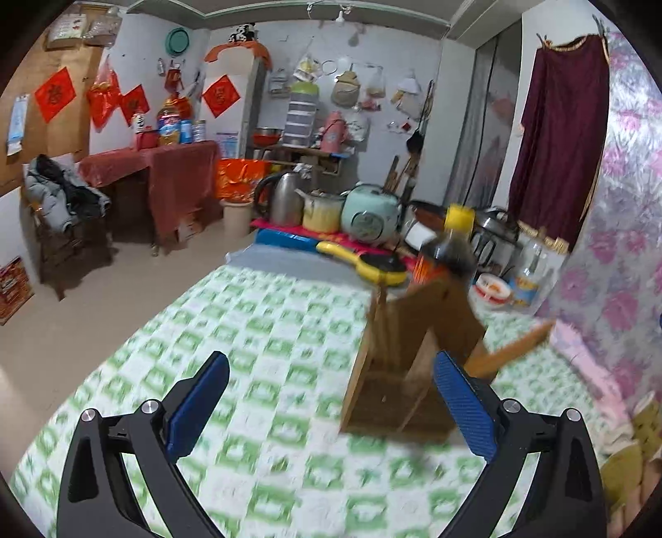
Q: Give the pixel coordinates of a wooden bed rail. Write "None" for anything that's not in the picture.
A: None
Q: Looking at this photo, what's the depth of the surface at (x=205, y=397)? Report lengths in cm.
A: 8.2 centimeters
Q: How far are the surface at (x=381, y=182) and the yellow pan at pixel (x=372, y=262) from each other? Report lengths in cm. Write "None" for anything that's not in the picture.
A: 187.8 centimeters
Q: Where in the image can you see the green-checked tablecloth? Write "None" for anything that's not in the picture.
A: (x=269, y=331)
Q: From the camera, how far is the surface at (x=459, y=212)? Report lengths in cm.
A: 25.5 centimeters
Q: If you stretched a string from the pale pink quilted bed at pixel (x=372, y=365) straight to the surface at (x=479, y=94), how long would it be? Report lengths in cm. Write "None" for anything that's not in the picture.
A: None
